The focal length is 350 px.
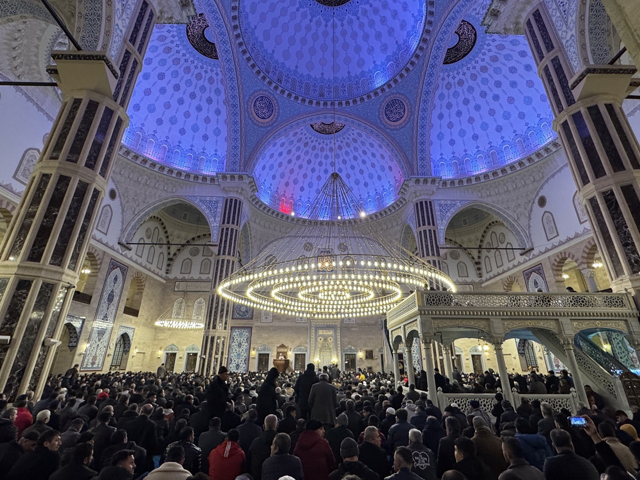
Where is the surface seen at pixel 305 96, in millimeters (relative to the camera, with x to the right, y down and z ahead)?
(-727, -7290, 17687)

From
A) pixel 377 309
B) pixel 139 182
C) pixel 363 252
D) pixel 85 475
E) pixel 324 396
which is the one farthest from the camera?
pixel 363 252

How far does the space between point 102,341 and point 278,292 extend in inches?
322

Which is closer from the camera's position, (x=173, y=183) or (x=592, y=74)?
(x=592, y=74)

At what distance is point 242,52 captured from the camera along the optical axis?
15.7m

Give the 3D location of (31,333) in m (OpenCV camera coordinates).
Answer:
(-4.33, 1.39, 5.47)

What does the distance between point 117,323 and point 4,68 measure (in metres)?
9.81

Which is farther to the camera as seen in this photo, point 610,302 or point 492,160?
point 492,160

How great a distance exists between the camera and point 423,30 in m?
14.8

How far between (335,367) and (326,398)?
39.3ft

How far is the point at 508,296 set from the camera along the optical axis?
8117 mm

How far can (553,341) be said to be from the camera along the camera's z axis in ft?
27.5

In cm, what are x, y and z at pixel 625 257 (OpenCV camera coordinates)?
(557, 31, 642)

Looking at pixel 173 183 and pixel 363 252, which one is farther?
pixel 363 252

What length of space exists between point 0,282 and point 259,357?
14853mm

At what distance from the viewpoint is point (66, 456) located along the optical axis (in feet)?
9.34

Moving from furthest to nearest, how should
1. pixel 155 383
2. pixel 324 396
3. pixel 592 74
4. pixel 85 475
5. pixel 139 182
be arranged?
pixel 139 182, pixel 155 383, pixel 592 74, pixel 324 396, pixel 85 475

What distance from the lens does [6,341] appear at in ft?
17.1

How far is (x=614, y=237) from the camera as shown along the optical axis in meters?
6.48

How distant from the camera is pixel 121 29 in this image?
7.36 m

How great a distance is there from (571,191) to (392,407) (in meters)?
11.3

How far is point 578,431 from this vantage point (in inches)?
132

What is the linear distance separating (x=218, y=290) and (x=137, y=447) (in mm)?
6049
